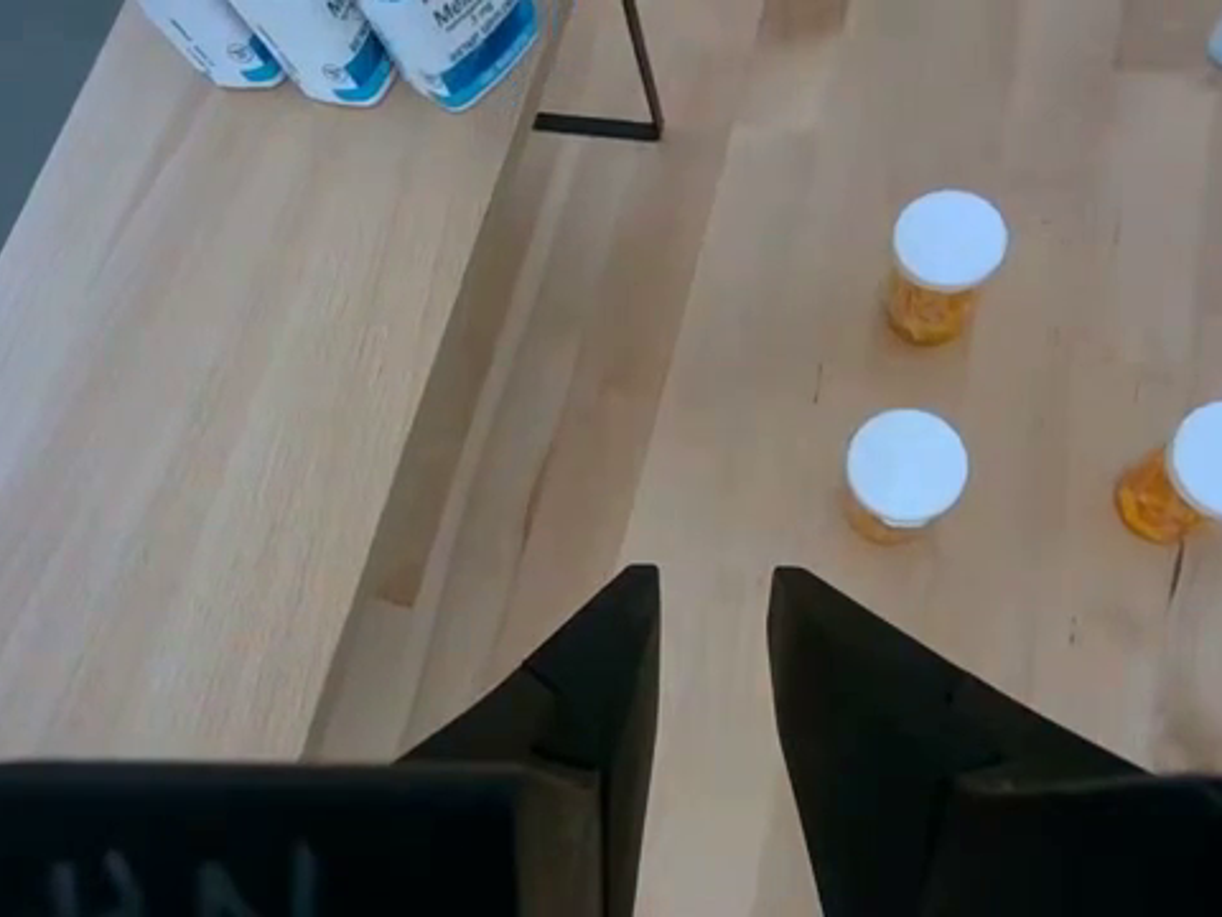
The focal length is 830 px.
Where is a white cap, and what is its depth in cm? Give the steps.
Location: (907, 457)
Endpoints: (849, 468), (966, 468)
Size in pixels = 966 − 849 = 117 px
Physical size ≈ 4.4 cm
Depth = focal length × physical size ÷ size in pixels = 830 × 4.4 ÷ 117 = 31.2 cm
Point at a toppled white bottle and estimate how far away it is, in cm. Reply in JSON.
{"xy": [456, 39], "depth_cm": 27.7}
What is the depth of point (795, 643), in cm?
8.9
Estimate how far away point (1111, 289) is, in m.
0.391
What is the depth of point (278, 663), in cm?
24.8
